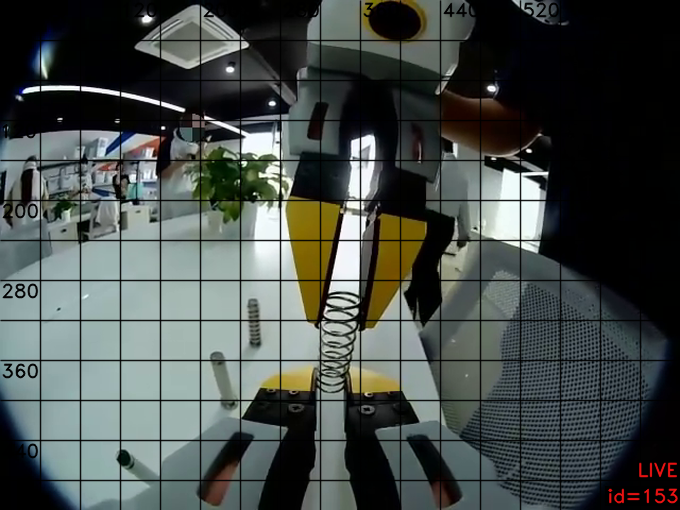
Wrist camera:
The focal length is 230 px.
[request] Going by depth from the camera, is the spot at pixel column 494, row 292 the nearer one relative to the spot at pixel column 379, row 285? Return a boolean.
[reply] false
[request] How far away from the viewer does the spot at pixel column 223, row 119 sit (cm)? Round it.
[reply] ~399 centimeters
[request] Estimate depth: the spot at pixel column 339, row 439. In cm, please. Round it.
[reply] ~14 centimeters
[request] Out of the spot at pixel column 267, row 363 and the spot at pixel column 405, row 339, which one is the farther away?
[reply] the spot at pixel column 405, row 339
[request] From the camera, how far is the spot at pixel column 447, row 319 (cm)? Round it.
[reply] ~27 centimeters
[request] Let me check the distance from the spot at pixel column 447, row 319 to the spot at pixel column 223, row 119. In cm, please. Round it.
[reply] ~577 centimeters
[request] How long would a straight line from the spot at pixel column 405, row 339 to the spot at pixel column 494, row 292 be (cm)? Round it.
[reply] ~13 centimeters
